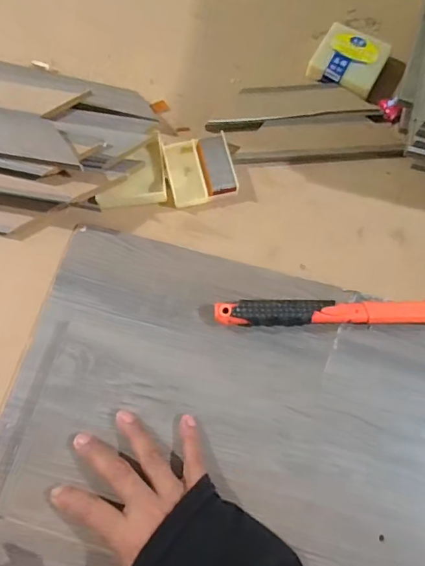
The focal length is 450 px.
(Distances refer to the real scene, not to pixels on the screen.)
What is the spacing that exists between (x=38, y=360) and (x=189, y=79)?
13.55 inches

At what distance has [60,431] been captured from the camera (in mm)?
369

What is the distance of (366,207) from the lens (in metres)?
0.454

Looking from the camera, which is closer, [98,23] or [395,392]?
[395,392]

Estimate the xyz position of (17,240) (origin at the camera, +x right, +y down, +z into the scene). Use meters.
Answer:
(-0.193, -0.042, 0.445)

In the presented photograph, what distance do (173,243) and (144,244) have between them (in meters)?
0.029

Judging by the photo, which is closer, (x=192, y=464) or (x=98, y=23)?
(x=192, y=464)

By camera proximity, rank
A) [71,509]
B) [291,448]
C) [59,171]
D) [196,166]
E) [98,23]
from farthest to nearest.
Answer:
[98,23], [196,166], [59,171], [291,448], [71,509]

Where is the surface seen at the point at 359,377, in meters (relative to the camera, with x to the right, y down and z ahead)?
(0.129, 0.083, 0.396)

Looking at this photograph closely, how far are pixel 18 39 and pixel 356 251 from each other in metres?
0.447

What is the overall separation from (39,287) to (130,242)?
0.097 metres

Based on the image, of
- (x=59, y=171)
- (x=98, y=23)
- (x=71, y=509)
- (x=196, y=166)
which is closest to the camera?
(x=71, y=509)

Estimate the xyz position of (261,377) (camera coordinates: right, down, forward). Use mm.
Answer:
(42, 82, 391)

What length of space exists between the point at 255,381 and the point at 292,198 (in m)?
0.191

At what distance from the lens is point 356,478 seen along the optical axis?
14.14 inches

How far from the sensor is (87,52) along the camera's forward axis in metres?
0.521

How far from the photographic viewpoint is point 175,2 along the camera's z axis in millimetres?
558

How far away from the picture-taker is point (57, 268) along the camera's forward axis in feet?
1.429

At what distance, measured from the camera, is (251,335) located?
41.1 cm

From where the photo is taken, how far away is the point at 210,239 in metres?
0.450

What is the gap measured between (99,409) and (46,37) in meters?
0.428

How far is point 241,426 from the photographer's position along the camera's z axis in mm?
376
